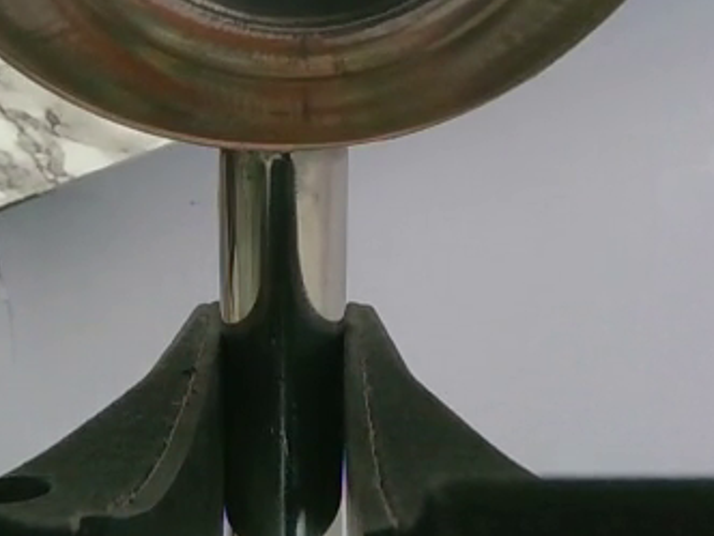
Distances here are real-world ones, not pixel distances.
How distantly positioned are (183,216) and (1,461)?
0.16 metres

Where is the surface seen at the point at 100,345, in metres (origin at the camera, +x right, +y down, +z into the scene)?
(-0.136, 0.041, 0.445)

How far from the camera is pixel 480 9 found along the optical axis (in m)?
0.11

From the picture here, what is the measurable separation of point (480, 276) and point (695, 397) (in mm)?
108

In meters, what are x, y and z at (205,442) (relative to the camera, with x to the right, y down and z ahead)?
(-0.016, 0.018, 0.088)

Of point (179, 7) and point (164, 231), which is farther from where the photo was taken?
point (164, 231)

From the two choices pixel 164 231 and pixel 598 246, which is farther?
pixel 164 231

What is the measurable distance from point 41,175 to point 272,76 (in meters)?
0.32

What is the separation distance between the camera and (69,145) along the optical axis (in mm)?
382

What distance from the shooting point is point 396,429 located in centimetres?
9.0

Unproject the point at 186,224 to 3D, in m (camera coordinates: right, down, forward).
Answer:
(-0.091, -0.023, 0.448)

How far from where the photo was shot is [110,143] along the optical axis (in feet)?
1.28

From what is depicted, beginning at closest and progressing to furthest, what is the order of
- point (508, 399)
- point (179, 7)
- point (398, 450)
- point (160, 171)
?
point (398, 450), point (179, 7), point (508, 399), point (160, 171)

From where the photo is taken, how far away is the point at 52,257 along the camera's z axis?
46.3cm

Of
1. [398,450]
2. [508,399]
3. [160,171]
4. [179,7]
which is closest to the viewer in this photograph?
[398,450]

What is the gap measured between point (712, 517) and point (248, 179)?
0.276ft

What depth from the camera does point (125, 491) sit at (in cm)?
7.3

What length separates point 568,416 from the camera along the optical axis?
0.39 metres

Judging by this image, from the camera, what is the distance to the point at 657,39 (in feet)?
1.38

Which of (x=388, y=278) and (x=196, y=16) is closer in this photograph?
(x=196, y=16)

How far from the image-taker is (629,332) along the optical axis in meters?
0.39
